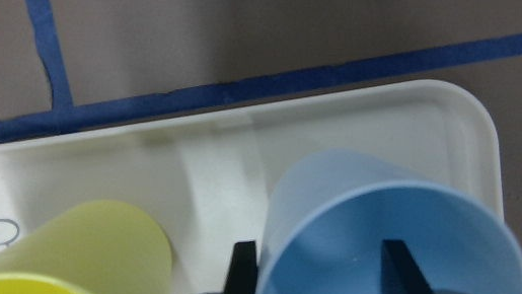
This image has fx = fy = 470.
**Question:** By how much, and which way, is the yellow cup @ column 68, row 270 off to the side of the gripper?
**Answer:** 7.4 cm left

